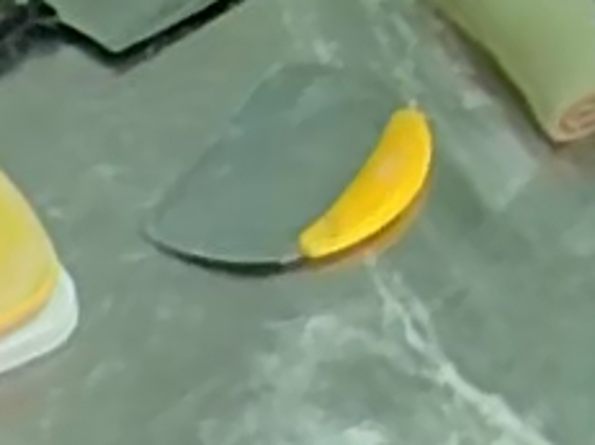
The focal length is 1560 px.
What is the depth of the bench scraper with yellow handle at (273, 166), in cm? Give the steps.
Edges: (368, 74), (205, 263)
Actual size ≈ 12.6 cm
Size in the image = √((368 - 205)² + (263 - 74)²) = 250 px
Depth = focal length · actual size / size in the image = 1560 · 12.6 / 250 = 78.6 cm
